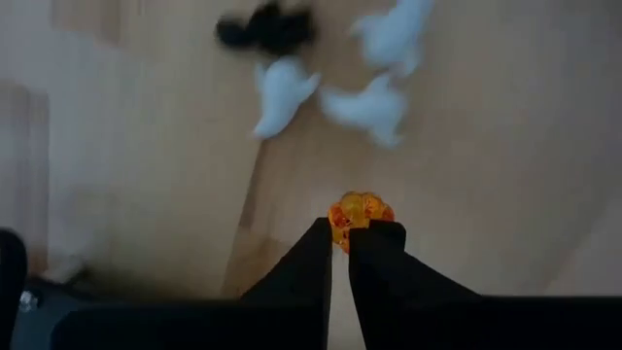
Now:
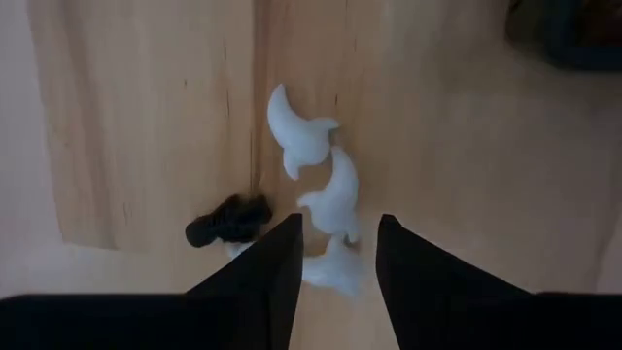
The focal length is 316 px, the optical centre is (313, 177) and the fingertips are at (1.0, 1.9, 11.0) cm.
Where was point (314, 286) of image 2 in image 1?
[339, 125]
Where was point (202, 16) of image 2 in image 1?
out of view
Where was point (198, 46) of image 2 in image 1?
out of view
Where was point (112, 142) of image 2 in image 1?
out of view
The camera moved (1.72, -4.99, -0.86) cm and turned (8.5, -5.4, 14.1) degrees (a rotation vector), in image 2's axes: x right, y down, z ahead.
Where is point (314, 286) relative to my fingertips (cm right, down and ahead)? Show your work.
Same point in image 1: (339, 125)
Lens distortion: small
Corrected for the turn = (339, 125) rotated by (-8.5, 5.4, -14.1) degrees = (361, 163)
Shift in y = 163 - 286 = -123 px
Pixels from centre = 163 - 177 = -14 px
Depth = (focal length · move down - pixels from centre · move ahead) / shift = (316 · (-4.99) - (-14) · (-0.86)) / (-123) = (-1576.84 - 12.04) / (-123) = -1588.88 / (-123) = 12.9 cm
Right of the camera = (x - centre x) · depth / focal length = (314 - 313) · 12.9 / 316 = 0.0 cm
Down from the camera = (y - centre y) · depth / focal length = (286 - 177) · 12.9 / 316 = 4.4 cm
Offset = (right, down, depth) - fingertips = (0.0, 4.4, 12.9) - (1.0, 1.9, 11.0) = (-1.0, 2.5, 1.9) cm
Is that point where the fingertips would close? no
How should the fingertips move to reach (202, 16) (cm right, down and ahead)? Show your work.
Same point in image 1: out of view, so can't triangulate
Depth ≈ 11.2 cm
Right of the camera = (x - centre x) · depth / focal length = (202 - 313) · 11.2 / 316 = -3.9 cm
Down from the camera = (y - centre y) · depth / focal length = (16 - 177) · 11.2 / 316 = -5.7 cm
Offset = (right, down, depth) - fingertips = (-3.9, -5.7, 11.2) - (1.0, 1.9, 11.0) = (-4.9, -7.6, 0.2) cm
Is that point where the fingertips would close? no
